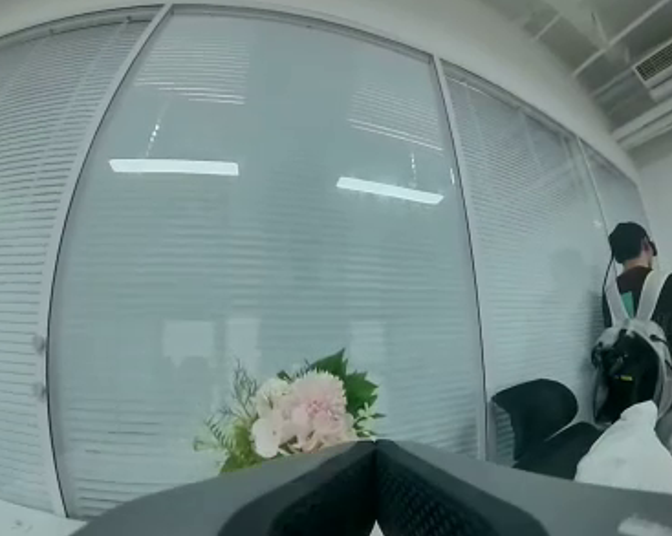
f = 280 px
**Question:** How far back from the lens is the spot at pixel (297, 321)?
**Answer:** 593 mm

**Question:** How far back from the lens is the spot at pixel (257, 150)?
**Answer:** 687 mm

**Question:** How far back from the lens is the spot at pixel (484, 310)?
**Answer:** 718 mm

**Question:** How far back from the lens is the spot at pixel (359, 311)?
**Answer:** 632 mm

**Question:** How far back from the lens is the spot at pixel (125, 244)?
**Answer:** 548 mm

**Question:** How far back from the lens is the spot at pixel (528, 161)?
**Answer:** 994 mm

